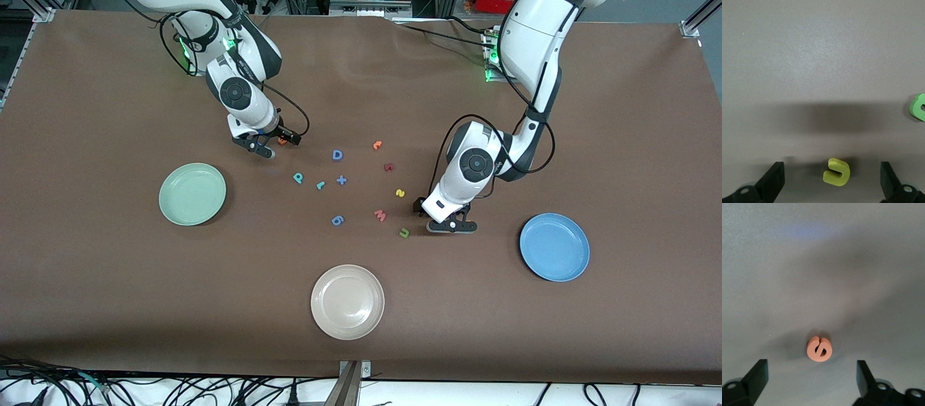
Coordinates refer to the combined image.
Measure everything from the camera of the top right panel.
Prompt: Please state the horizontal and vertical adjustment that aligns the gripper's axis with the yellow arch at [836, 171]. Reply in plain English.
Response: The offset is 4 mm to the right and 8 mm down.

